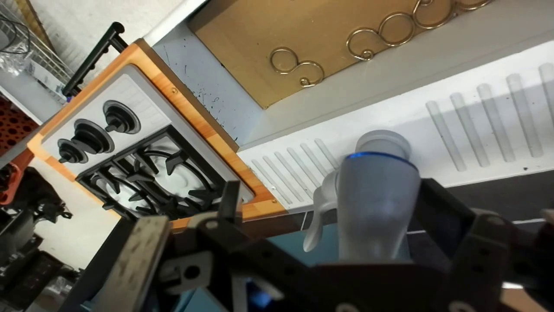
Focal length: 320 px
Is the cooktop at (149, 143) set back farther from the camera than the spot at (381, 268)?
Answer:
Yes.
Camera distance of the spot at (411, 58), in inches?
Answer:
11.5 inches.
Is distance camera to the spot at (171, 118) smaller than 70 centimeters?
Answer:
Yes.
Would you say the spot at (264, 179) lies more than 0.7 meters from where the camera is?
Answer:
No.
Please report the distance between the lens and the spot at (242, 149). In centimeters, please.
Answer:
38.4 centimeters.
